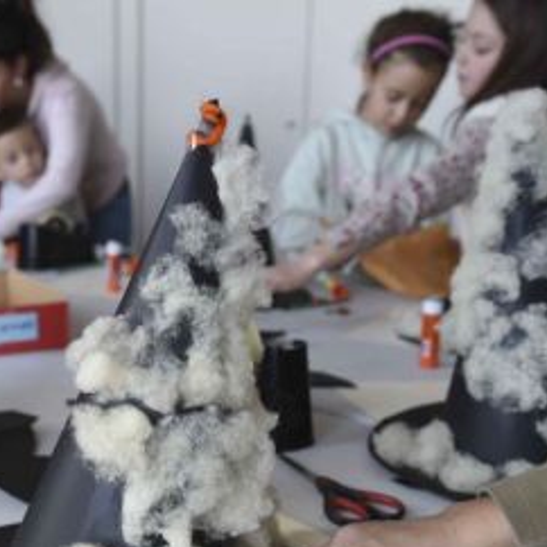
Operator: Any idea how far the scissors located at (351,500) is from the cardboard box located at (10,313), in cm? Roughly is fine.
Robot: 53 centimetres
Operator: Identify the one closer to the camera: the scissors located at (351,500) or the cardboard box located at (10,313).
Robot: the scissors
